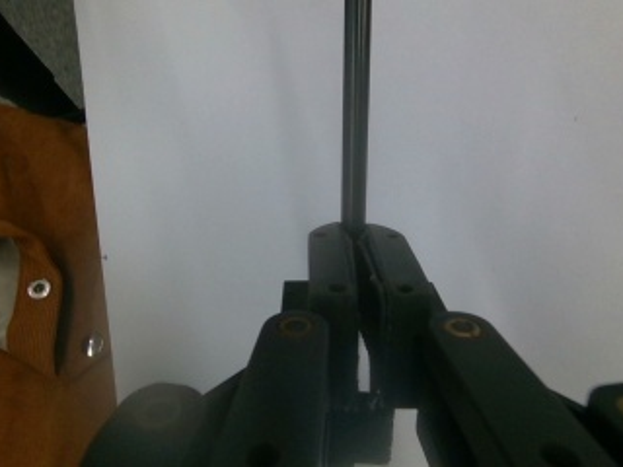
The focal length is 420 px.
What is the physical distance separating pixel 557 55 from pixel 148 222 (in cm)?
21.0

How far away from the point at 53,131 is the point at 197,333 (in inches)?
8.65

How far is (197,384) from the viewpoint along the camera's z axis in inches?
7.53

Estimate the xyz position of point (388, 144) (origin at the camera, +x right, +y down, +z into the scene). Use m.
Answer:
(0.036, -0.042, 0.198)

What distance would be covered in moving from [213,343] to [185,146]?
0.320 ft

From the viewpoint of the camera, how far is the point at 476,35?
0.20m

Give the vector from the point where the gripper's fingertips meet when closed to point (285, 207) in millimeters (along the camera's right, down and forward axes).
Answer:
(-22, -19, 88)

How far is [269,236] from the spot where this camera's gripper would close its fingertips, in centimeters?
9.1

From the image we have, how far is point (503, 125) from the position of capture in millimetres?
192

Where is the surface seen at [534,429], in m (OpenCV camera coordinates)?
(0.025, 0.022, 0.046)

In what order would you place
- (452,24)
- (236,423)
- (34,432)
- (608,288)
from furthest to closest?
(34,432) > (452,24) > (608,288) > (236,423)

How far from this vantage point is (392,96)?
0.663ft

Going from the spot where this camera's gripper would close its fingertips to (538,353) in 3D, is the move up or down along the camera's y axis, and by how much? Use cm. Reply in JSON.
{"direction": "down", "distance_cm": 4.3}

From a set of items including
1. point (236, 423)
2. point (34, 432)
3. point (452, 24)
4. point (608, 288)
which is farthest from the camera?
point (34, 432)

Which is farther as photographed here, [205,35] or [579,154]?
[205,35]

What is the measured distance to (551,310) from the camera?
176 millimetres

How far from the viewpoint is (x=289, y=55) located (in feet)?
0.70

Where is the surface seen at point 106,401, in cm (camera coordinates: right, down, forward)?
(-12.6, 10.3, 25.8)

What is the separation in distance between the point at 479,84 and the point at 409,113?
0.115 ft

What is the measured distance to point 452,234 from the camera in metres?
0.19

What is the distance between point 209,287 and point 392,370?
14.0 cm

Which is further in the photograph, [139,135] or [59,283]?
[59,283]

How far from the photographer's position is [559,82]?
0.629 ft

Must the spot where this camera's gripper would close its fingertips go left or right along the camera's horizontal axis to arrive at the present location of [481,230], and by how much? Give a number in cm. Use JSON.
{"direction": "right", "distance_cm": 6.5}

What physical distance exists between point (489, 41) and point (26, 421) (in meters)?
0.33

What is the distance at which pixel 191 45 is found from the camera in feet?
0.73

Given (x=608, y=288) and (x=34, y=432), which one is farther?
(x=34, y=432)
